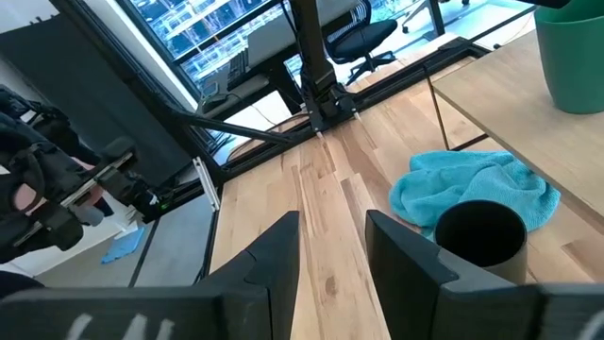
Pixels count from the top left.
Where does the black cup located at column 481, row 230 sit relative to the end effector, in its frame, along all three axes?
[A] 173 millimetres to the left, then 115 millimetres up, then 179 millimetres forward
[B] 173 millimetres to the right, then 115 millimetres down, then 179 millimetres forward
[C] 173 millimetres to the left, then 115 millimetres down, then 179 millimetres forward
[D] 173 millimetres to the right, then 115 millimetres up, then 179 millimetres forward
[B] 173 millimetres to the right, then 115 millimetres down, then 179 millimetres forward
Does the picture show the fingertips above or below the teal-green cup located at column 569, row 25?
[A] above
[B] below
[B] below
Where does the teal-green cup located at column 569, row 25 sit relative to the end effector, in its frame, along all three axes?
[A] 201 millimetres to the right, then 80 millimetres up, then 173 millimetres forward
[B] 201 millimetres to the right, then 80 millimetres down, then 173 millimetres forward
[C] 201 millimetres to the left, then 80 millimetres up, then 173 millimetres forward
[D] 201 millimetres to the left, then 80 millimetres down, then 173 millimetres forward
[A] 201 millimetres to the right, then 80 millimetres up, then 173 millimetres forward
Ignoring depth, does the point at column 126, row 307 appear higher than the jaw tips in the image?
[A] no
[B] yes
[A] no
